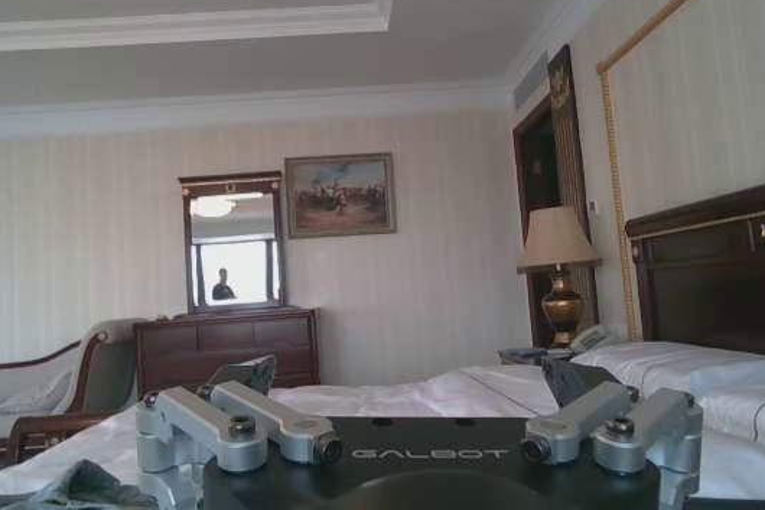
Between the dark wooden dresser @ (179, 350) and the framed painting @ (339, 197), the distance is 1.55 m.
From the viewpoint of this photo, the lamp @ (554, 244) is 2.85 m away.
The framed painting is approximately 0.79 m in width.
